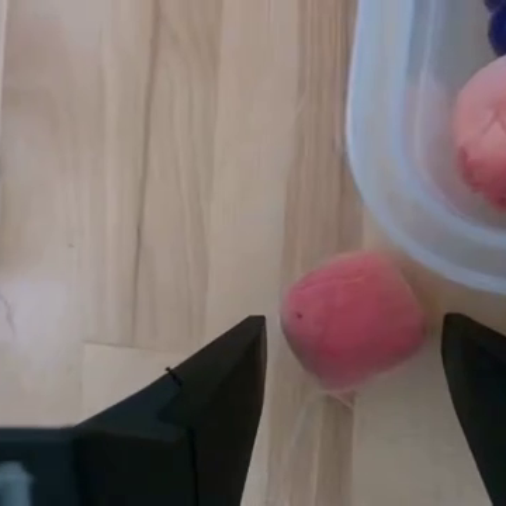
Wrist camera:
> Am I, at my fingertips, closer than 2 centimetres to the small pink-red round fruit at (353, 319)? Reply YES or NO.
YES
